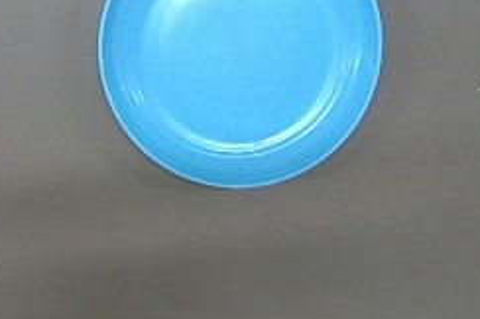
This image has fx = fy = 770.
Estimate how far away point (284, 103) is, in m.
0.553
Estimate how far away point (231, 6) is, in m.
0.543
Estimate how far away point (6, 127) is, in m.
0.568
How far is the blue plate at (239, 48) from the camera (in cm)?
53.4
